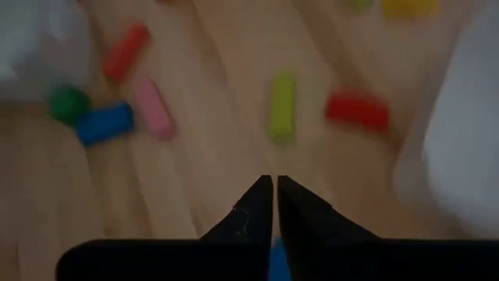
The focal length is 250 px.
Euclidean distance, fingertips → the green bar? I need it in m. 0.164 metres.
